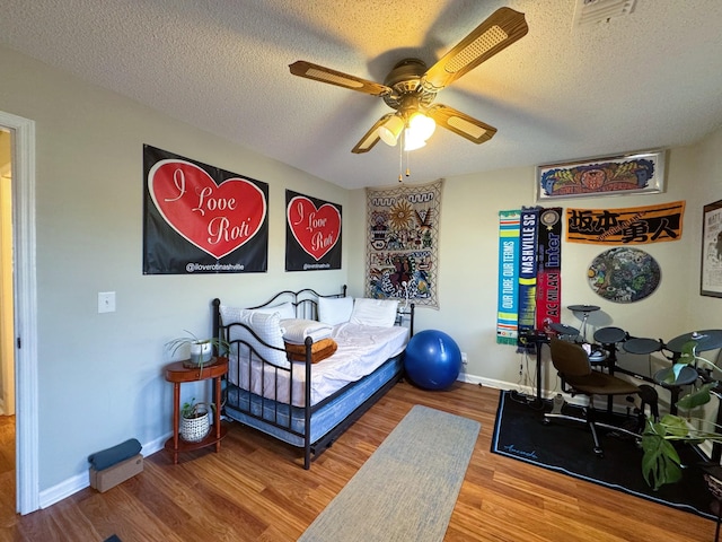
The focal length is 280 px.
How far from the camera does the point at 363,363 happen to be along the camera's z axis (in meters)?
2.44

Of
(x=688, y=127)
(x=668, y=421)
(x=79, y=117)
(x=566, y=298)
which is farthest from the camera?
(x=566, y=298)

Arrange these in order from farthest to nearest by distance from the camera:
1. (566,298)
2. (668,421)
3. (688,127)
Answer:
(566,298), (688,127), (668,421)

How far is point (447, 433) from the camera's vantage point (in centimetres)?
232

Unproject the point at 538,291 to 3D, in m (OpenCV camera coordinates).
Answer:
(1.89, 0.22, 2.97)

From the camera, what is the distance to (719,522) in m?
1.29

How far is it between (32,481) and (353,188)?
3818 millimetres

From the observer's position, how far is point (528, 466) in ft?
6.40

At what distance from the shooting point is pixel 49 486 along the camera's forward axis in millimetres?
1587

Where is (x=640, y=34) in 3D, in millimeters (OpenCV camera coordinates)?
(1272, -1077, 1272)

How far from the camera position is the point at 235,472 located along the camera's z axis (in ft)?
6.08

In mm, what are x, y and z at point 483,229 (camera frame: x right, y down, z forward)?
(1426, -480, 3254)

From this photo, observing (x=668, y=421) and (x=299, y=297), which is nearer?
(x=668, y=421)

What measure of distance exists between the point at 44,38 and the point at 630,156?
422 cm

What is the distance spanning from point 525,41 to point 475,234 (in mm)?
2154

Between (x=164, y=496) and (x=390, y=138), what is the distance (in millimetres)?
2474

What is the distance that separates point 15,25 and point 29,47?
0.58ft

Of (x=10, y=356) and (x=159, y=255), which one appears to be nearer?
(x=159, y=255)

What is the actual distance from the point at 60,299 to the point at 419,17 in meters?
2.39

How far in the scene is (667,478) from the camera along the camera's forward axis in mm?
1354

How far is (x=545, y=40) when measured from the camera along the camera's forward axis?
132 centimetres

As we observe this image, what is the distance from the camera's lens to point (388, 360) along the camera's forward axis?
9.87 feet
